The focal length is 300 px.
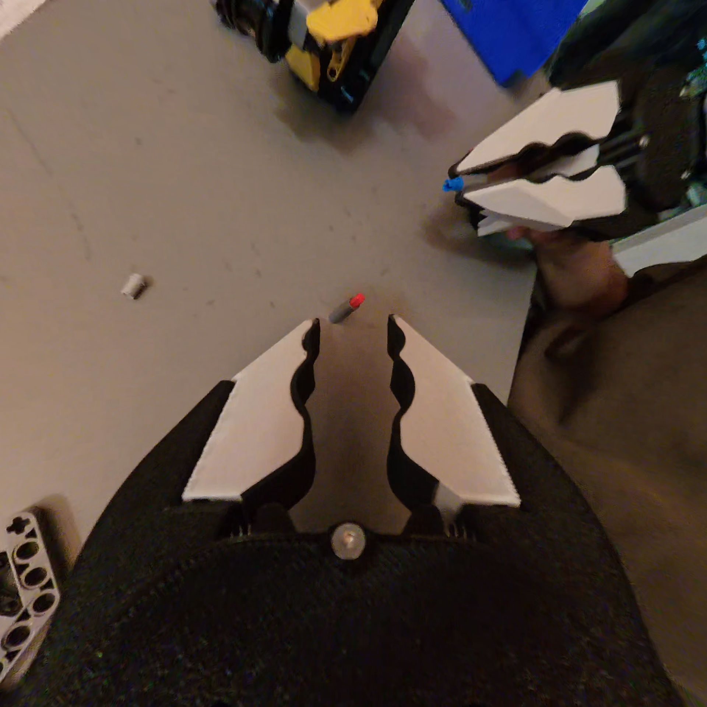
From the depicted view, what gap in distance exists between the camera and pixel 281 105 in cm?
19.1

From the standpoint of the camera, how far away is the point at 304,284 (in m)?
0.170

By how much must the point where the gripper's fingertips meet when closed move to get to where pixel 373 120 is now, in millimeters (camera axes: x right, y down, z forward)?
(16, -171, 83)

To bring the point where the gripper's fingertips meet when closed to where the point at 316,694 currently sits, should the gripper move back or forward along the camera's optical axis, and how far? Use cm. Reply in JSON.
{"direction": "back", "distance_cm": 11.5}

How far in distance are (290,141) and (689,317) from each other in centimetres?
29.6

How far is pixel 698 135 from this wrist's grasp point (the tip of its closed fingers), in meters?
0.233

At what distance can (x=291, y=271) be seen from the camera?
6.57 inches

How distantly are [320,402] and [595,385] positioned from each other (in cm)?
20.7

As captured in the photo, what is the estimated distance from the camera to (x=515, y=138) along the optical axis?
0.140 m

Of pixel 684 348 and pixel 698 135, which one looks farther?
pixel 684 348

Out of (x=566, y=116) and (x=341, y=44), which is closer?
(x=566, y=116)

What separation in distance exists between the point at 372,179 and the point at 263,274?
12.3 centimetres

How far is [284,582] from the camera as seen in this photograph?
47 millimetres

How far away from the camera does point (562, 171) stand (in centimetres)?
18.1

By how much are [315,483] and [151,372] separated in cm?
8.9

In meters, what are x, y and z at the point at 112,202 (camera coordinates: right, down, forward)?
(-0.105, -0.066, 0.130)

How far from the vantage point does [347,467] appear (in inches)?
6.16

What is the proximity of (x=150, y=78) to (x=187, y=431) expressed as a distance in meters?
0.187

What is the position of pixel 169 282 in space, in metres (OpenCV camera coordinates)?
(-0.083, -0.032, 0.134)

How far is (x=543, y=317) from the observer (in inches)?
11.82

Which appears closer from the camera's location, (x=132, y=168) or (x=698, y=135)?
(x=132, y=168)

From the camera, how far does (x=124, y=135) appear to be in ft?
0.455

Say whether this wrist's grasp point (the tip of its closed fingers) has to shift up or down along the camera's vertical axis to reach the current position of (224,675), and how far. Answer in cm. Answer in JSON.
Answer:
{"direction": "down", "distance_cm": 5.6}

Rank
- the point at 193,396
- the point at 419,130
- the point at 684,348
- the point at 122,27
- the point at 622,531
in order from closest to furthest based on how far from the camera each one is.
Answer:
the point at 193,396
the point at 122,27
the point at 622,531
the point at 684,348
the point at 419,130

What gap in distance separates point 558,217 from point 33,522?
0.248m

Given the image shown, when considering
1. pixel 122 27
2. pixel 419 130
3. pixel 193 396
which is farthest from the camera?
pixel 419 130

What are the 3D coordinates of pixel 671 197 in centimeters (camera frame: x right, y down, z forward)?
(18.5, -9.1, 17.3)
